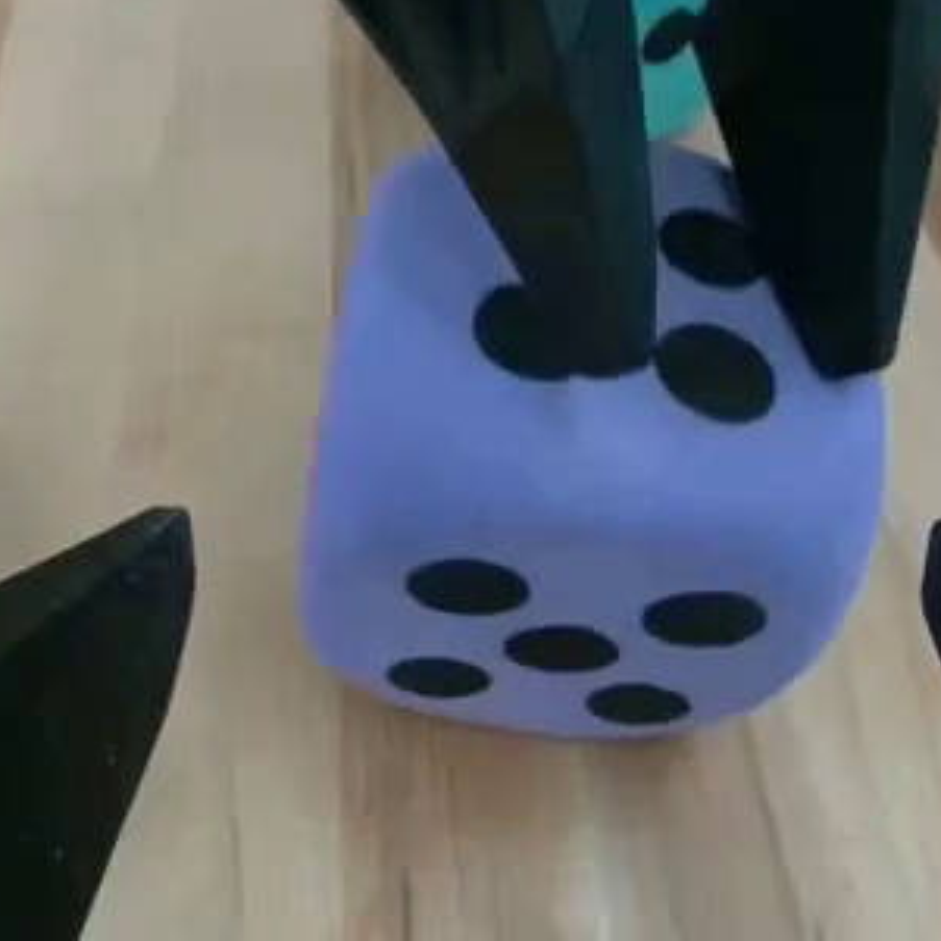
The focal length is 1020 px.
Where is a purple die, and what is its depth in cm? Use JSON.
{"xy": [589, 545], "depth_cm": 12.9}
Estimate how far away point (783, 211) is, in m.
0.152
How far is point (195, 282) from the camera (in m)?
0.237
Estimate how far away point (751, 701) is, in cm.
16.0
